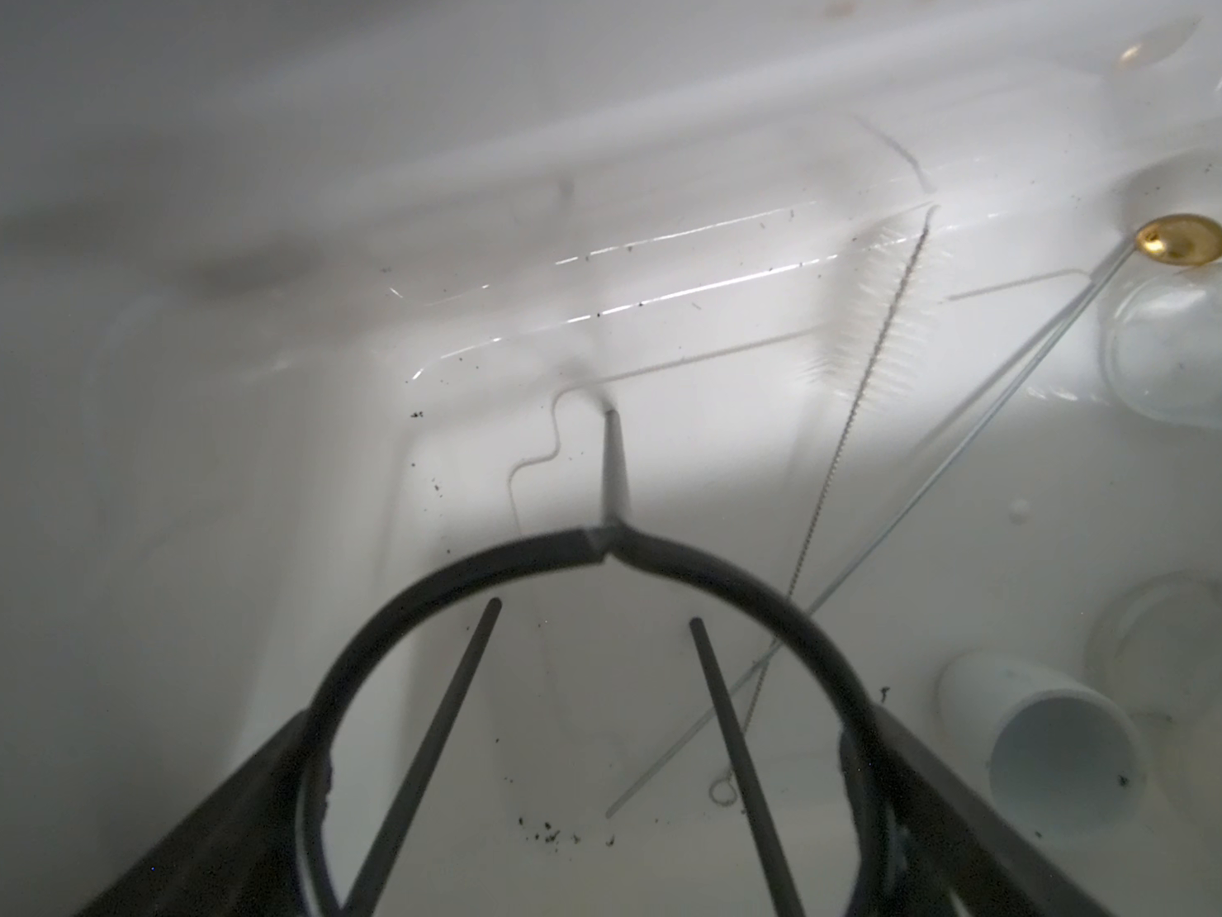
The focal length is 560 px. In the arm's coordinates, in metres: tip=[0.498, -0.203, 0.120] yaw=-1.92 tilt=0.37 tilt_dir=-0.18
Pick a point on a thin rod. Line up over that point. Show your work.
Thin rod: at (1067, 320)
Where the gripper would land: (599, 551)
Offset right in the image ≈ 0.145 m
Offset up in the image ≈ 0.072 m
Image right, in the arm's axes = (cos(yaw), sin(yaw)) = (cos(-1.92), sin(-1.92)) = (-0.342, -0.940)
Image up, in the arm's axes = (-sin(yaw), cos(yaw)) = (0.940, -0.342)
Move = offset right × image right + offset up × image up = 0.145 × (-0.342, -0.940) + 0.072 × (0.940, -0.342) = (0.018, -0.161) m
New position = tip + move = (0.498, -0.203) + (0.018, -0.161) = (0.516, -0.364) m
Distance to move = √(0.018² + (-0.161)²) = 0.162 m
Lined up before moving (within 0.02 m)? 0.162 ≥ 0.02, so no
